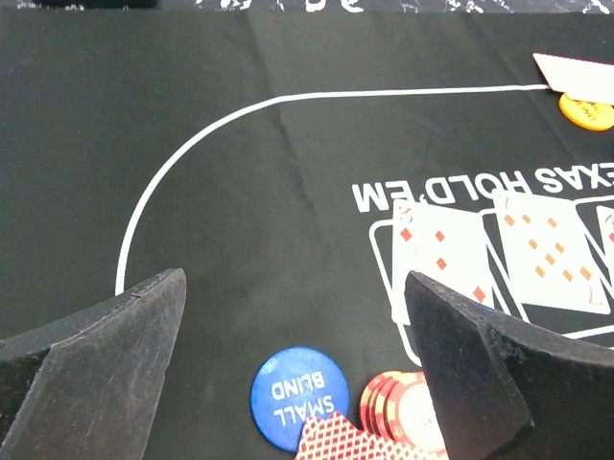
Prompt: Is the separation between the yellow chip and the tool tip below 30 in? Format: JSON
Response: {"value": true}

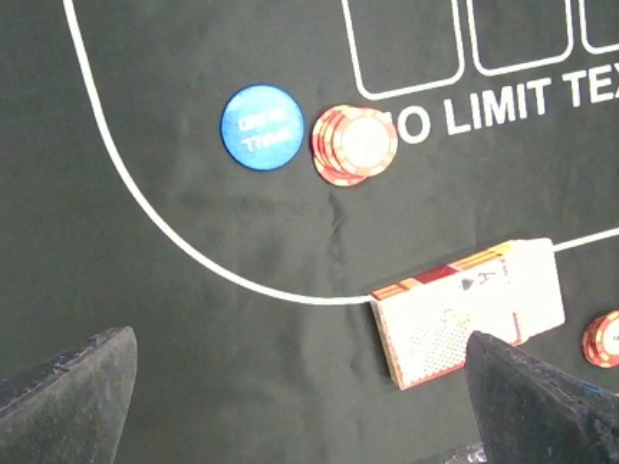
Prompt: Is the separation between the blue disc and the tool tip below 10 in? Format: JSON
Response: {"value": true}

